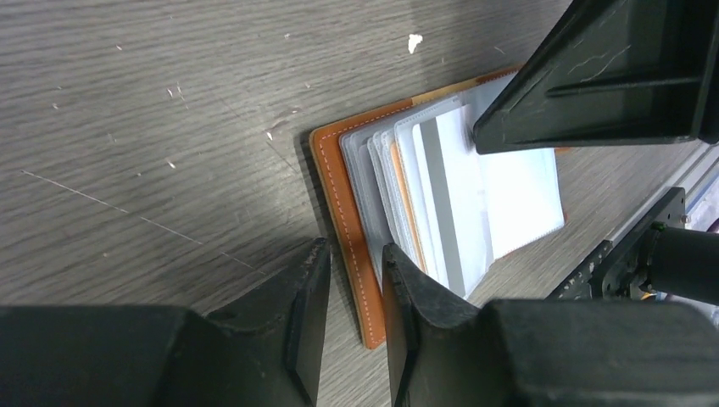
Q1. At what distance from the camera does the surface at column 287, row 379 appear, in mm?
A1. It's 67 mm away.

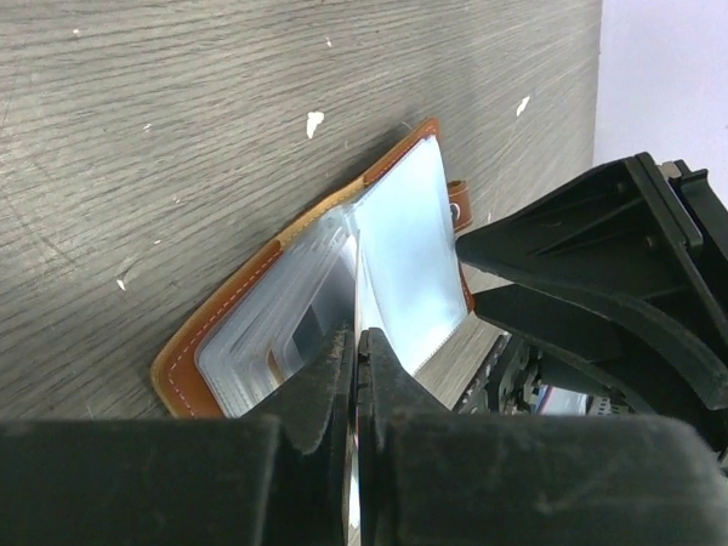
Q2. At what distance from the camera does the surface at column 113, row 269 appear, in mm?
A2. It's 118 mm away.

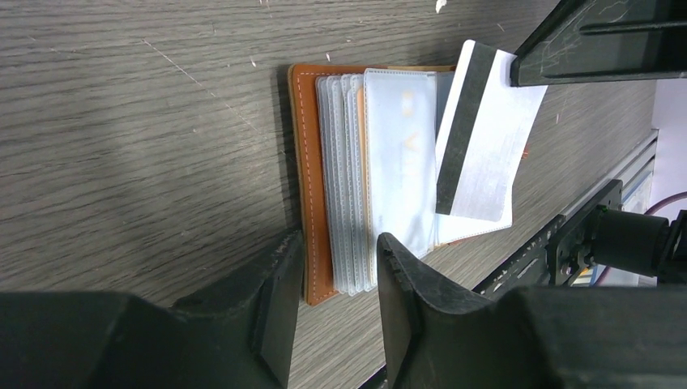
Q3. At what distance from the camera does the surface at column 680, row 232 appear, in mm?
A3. It's 328 mm away.

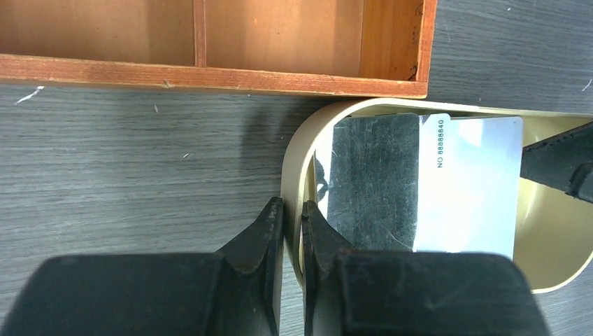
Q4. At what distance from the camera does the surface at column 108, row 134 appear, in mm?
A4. It's 131 mm away.

